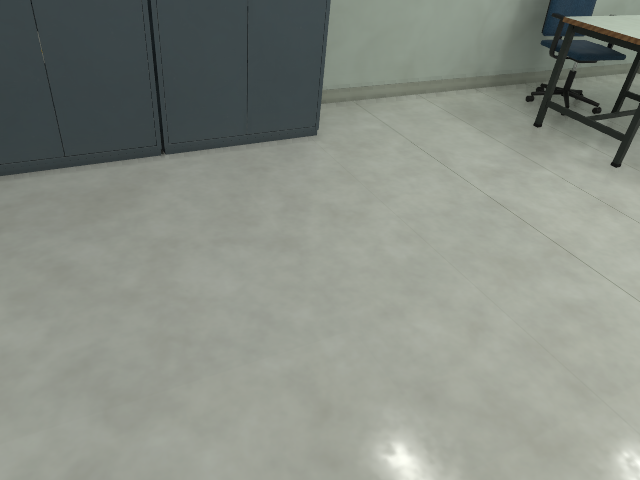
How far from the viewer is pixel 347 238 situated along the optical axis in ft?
7.509

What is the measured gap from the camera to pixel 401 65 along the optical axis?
3.802 meters

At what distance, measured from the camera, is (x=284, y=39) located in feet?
8.973

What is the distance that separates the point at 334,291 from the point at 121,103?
1.470m

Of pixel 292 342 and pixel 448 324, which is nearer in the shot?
pixel 292 342

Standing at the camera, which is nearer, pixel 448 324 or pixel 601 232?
pixel 448 324

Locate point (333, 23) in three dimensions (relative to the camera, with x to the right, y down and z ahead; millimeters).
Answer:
(89, -1435, 3360)

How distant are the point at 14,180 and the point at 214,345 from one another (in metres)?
1.479

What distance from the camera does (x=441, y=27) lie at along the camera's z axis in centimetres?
378.1

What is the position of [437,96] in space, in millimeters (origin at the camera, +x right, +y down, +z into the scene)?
(931, -1137, 4017)

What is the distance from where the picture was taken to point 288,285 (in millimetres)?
1988

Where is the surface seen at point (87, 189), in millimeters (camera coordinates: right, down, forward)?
(-1114, -242, 2429)

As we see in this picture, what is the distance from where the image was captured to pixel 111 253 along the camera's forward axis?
2.051 metres

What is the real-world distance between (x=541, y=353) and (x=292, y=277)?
96.2cm

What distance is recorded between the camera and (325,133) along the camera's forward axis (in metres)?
3.226

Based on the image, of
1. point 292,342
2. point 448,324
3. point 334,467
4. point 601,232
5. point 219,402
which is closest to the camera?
point 334,467

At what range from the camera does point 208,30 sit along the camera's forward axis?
99.41 inches

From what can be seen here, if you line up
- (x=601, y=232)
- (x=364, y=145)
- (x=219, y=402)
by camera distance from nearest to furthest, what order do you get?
(x=219, y=402), (x=601, y=232), (x=364, y=145)

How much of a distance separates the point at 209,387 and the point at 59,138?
161.7cm

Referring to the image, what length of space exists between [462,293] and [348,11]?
2.210m

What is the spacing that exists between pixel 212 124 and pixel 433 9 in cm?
194.4

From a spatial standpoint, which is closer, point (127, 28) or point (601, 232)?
point (127, 28)

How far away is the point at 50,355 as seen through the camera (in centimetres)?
160.7
